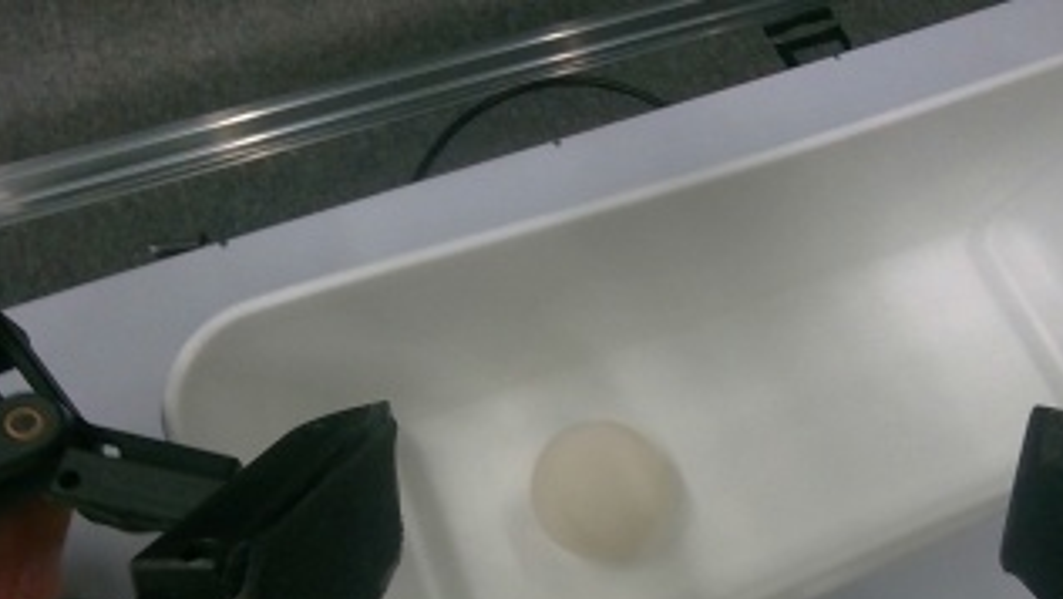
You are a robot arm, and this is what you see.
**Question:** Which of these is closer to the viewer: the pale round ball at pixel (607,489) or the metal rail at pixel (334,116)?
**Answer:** The pale round ball is closer.

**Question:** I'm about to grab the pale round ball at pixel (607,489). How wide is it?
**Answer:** About 49 mm.

